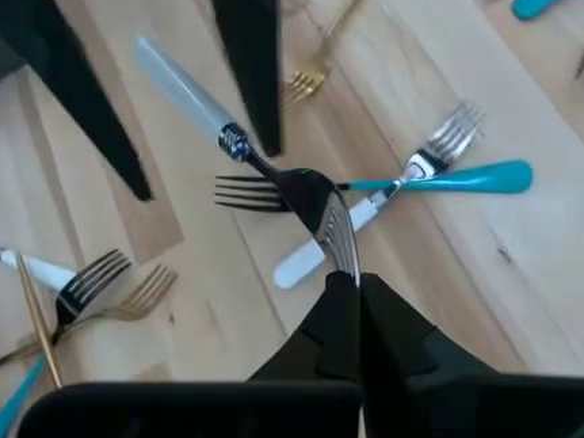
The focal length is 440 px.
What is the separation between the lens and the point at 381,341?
7.2 cm

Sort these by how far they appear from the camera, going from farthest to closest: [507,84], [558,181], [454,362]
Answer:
[507,84] > [558,181] > [454,362]

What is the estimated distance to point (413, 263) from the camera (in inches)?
10.89

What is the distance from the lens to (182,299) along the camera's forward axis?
329mm

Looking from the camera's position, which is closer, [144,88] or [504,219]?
[504,219]

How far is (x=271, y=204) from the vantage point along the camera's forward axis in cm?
31.7

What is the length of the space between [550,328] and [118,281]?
302 mm

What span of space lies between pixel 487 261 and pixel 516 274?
0.018 metres

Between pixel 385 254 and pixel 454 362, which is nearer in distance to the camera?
pixel 454 362

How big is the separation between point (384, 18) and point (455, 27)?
0.052 m

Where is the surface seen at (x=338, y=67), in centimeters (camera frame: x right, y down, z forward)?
(3.4, -11.1, 32.1)

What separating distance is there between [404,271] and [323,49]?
0.174 m

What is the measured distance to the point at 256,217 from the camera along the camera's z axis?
1.050 ft

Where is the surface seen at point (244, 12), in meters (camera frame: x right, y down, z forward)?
(-0.013, -0.056, 0.119)

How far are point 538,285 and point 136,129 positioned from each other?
0.321 metres

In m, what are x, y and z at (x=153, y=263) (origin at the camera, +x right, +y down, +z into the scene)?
(-0.106, 0.034, 0.343)

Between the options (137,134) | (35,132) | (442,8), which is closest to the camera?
(442,8)

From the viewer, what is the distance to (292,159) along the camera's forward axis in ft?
1.049

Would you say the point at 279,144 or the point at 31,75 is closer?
the point at 279,144

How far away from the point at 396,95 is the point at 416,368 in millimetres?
267

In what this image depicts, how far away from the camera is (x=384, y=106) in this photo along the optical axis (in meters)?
0.303

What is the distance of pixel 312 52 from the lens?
331 mm

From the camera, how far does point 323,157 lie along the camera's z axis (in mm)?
311
